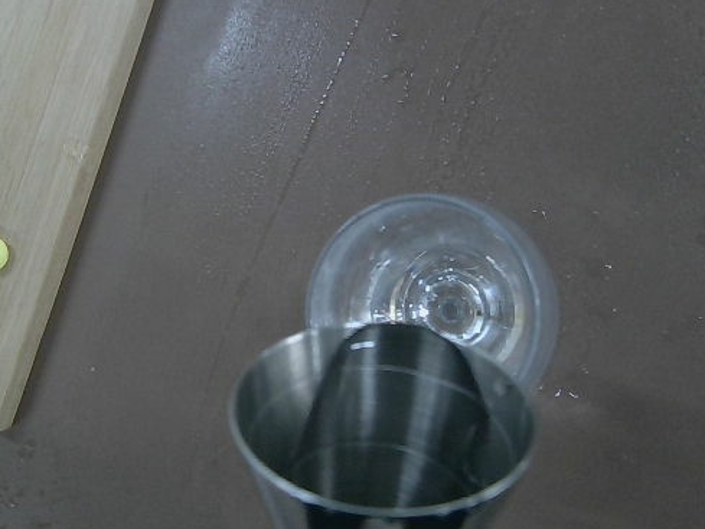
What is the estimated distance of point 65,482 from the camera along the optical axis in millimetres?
415

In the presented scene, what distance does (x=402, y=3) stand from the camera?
0.386 meters

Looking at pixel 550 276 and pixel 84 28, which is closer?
pixel 550 276

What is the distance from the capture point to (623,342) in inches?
13.74

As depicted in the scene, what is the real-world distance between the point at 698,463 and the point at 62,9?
0.449 m

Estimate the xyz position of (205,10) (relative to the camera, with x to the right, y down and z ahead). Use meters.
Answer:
(-0.093, -0.160, 0.414)

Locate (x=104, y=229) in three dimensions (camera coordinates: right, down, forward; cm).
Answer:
(-15.8, -2.2, 42.0)

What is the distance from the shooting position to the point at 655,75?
1.159 ft

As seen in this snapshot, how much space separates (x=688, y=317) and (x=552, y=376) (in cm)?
7.1

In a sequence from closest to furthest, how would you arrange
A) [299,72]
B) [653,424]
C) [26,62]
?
[653,424] < [299,72] < [26,62]

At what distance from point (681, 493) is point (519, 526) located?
7.9 cm

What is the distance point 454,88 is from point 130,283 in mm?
228

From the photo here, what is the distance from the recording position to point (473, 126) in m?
0.372

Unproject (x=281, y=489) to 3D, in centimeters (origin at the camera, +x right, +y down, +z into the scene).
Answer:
(-1.8, 5.8, 17.4)

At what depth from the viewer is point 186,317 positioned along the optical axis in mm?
403

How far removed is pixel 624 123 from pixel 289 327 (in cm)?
21.2

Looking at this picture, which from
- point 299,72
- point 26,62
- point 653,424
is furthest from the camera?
point 26,62

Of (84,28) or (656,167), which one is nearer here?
(656,167)

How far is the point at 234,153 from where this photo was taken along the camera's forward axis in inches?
15.88

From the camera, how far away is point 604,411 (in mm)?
349

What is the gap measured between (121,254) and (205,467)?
14.1 cm

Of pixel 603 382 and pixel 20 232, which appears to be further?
pixel 20 232

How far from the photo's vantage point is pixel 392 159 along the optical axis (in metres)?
0.381
